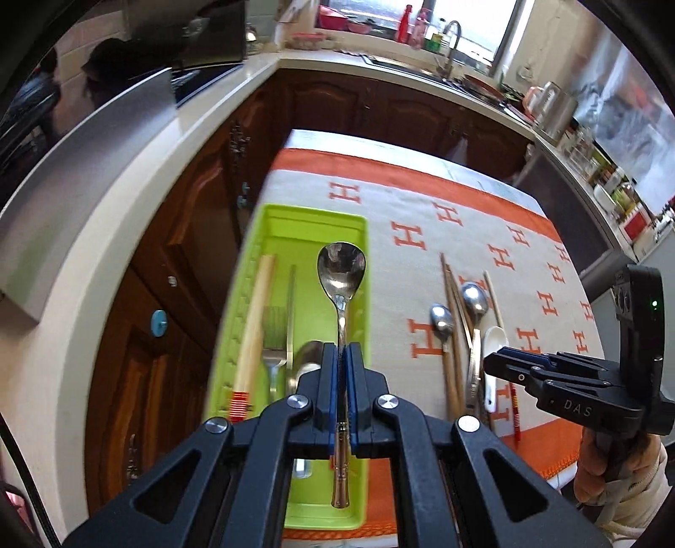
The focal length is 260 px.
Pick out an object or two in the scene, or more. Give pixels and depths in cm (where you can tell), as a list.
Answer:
- steel fork (274, 337): 23.8 cm
- white L-shaped counter (147, 177): 20.2 cm
- lime-green slotted plastic utensil tray (312, 223): 28.9 cm
- bamboo-style handle (341, 468)

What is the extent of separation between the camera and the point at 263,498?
0.041m

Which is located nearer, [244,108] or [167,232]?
[167,232]

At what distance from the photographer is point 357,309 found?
0.804 ft

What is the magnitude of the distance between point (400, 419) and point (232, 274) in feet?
2.201

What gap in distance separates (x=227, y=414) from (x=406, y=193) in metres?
0.398

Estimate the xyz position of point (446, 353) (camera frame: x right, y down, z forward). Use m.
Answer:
(0.121, 0.074, 0.260)

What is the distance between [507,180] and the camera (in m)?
0.974

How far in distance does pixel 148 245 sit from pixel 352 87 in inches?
32.74

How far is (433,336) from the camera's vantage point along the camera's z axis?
271 millimetres

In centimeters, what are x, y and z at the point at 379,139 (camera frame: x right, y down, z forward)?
(16.9, -56.7, 88.4)

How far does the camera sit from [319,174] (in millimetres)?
388

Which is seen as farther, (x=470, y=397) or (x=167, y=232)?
(x=167, y=232)

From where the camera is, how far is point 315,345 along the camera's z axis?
230 millimetres

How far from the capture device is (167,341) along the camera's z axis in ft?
1.041

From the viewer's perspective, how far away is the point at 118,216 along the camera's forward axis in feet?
0.560

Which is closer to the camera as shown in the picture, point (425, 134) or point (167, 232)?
point (167, 232)

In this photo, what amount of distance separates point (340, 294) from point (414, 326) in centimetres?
16.8
